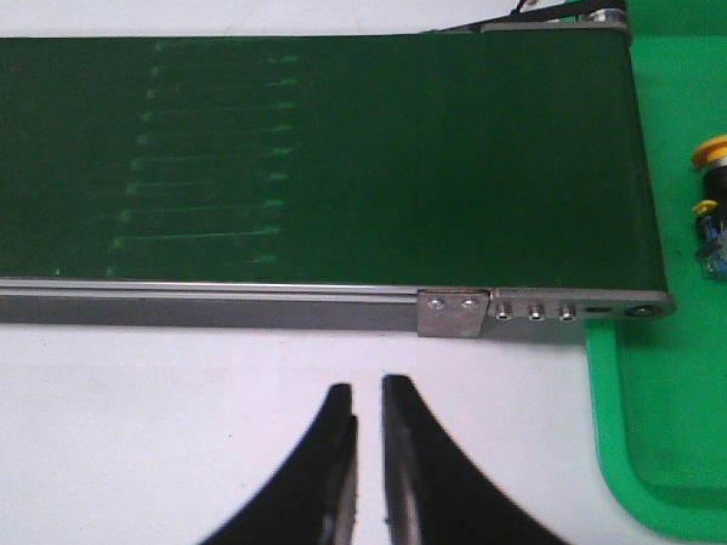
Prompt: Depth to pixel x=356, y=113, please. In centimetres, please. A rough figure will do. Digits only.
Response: 31

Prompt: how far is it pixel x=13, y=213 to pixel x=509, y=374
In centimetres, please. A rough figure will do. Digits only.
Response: 26

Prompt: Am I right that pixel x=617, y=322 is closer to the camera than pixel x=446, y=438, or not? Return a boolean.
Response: false

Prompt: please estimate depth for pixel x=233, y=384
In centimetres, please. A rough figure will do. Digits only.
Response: 33

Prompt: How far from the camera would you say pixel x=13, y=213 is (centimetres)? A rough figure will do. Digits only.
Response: 30

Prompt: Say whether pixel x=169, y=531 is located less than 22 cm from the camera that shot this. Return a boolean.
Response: false

